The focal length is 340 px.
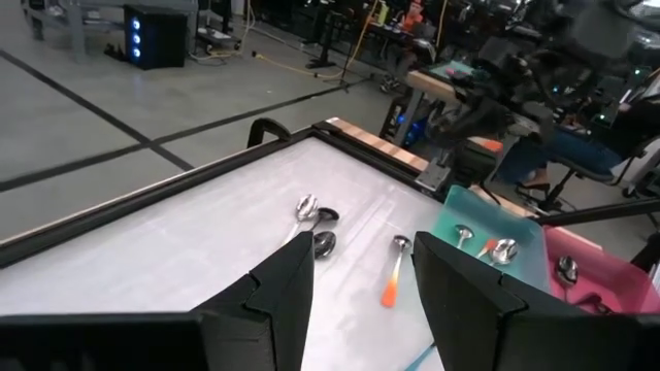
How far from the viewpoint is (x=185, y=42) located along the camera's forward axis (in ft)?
10.515

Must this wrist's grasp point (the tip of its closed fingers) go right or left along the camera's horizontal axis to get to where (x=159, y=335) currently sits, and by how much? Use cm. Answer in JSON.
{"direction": "left", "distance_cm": 2.9}

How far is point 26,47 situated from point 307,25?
3.568 m

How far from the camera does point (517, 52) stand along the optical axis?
414 millimetres

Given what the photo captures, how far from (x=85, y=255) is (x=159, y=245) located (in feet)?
0.259

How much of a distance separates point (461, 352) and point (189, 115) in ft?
9.079

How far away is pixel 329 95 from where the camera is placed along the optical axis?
376.8 centimetres

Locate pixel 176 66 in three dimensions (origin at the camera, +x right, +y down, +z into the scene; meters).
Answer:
(-1.545, -1.207, 3.274)

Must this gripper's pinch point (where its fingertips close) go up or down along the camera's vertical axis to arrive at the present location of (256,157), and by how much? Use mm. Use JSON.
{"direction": "up", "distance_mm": 83}

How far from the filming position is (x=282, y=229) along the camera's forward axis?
1.725 ft

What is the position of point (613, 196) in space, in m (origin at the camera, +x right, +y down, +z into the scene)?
(2.915, 0.079, 3.445)

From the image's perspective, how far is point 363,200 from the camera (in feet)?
2.164

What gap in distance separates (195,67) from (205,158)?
5.677ft

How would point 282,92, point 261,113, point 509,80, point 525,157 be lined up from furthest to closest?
1. point 282,92
2. point 261,113
3. point 525,157
4. point 509,80

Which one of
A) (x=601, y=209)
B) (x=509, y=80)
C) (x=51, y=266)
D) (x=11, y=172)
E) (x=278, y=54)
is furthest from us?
(x=278, y=54)

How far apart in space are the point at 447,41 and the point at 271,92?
2408 millimetres

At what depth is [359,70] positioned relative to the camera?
15.993 ft

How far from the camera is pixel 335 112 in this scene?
3410mm

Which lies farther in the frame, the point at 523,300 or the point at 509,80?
the point at 509,80

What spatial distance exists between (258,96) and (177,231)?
297.0cm

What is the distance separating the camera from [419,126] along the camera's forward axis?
270.1cm

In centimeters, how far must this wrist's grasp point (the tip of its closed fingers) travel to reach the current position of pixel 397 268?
42.7

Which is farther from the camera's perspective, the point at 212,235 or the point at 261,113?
the point at 261,113

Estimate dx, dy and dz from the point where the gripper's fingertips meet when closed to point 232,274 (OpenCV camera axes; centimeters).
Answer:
(-14.0, 9.1, 31.8)

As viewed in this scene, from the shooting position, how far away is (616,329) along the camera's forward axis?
38 millimetres

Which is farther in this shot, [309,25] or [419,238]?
[309,25]

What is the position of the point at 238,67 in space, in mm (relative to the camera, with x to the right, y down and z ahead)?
(-1063, -1361, 3735)
